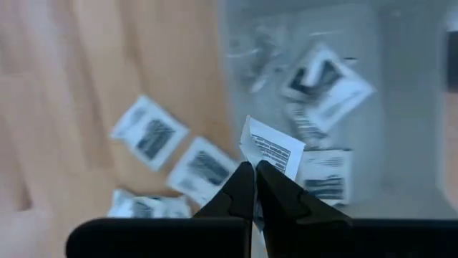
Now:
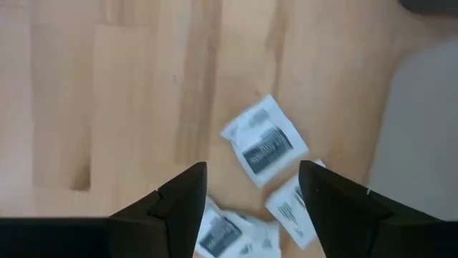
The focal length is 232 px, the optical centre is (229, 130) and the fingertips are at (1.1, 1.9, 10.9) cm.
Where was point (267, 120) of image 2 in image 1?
[145, 114]
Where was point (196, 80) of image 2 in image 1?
[81, 99]
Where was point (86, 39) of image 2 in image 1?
out of view
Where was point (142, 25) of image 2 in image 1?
[25, 70]
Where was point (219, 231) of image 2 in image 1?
[141, 213]
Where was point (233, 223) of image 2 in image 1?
[146, 204]
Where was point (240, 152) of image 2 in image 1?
[133, 147]
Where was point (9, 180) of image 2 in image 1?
out of view
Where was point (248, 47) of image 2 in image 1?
[112, 61]
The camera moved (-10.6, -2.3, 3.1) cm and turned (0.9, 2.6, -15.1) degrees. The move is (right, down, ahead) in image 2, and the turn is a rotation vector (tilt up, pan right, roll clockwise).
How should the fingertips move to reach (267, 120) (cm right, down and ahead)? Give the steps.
Match in image 1: (145, 114)
Lens distortion: small
Corrected for the turn = (145, 114) rotated by (-0.9, -2.6, 15.1) degrees = (140, 94)
Parallax in x = 140 - 267 = -127 px
Pixels from centre = 140 - 229 = -89 px
Depth = (focal length · move right - pixels from centre · move ahead) / parallax = (232 · (-10.6) - (-89) · 3.1) / (-127) = (-2459.2 - (-275.9)) / (-127) = -2183.3 / (-127) = 17.2 cm
Right of the camera = (x - centre x) · depth / focal length = (267 - 229) · 17.2 / 232 = 2.8 cm
Down from the camera = (y - centre y) · depth / focal length = (120 - 130) · 17.2 / 232 = -0.7 cm
Offset = (right, down, depth) - fingertips = (2.8, -0.7, 17.2) - (1.1, 1.9, 10.9) = (1.7, -2.6, 6.3) cm
Would closing now pinch that exact spot? no
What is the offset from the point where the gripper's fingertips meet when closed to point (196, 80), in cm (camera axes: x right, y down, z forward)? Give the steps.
Match in image 1: (81, 99)
Lens distortion: small
Corrected for the turn = (81, 99) rotated by (-0.9, -2.6, 15.1) degrees = (80, 62)
Parallax in x = 80 - 196 = -116 px
Pixels from centre = 80 - 229 = -149 px
Depth = (focal length · move right - pixels from centre · move ahead) / parallax = (232 · (-10.6) - (-149) · 3.1) / (-116) = (-2459.2 - (-461.9)) / (-116) = -1997.3 / (-116) = 17.2 cm
Right of the camera = (x - centre x) · depth / focal length = (196 - 229) · 17.2 / 232 = -2.4 cm
Down from the camera = (y - centre y) · depth / focal length = (80 - 130) · 17.2 / 232 = -3.7 cm
Offset = (right, down, depth) - fingertips = (-2.4, -3.7, 17.2) - (1.1, 1.9, 10.9) = (-3.5, -5.6, 6.3) cm
Would closing now pinch that exact spot? no
